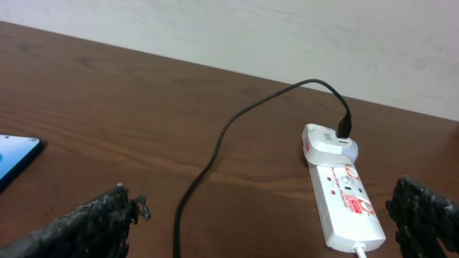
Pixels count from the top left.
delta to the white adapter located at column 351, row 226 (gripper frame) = 10.3 cm to the right, 15.5 cm down and 13.0 cm forward
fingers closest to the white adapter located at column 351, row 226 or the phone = white adapter
